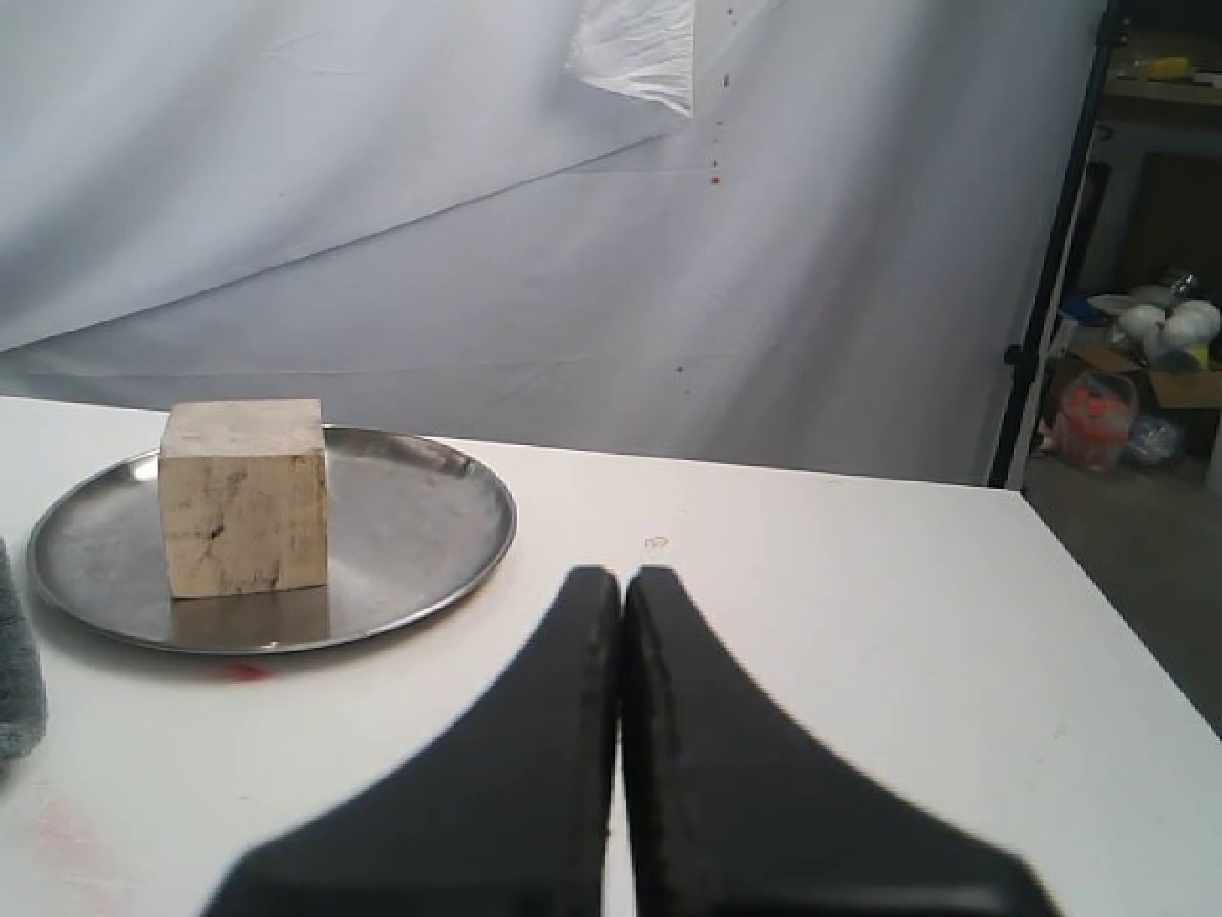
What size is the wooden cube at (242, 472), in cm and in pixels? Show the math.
Physical size: about 10.8 cm
Endpoints: (238, 401), (250, 594)
Size in the image = sqrt((250 - 238)^2 + (594 - 401)^2) = 193 px
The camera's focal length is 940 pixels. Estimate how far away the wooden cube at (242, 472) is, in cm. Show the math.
Depth = focal length * physical size / size in the image = 940 * 10.8 / 193 = 52.6 cm
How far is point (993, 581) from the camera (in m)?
0.58
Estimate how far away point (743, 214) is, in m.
1.20
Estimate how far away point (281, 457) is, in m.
0.48
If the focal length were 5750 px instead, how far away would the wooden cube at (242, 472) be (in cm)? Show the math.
Depth = focal length * physical size / size in the image = 5750 * 10.8 / 193 = 321.8 cm
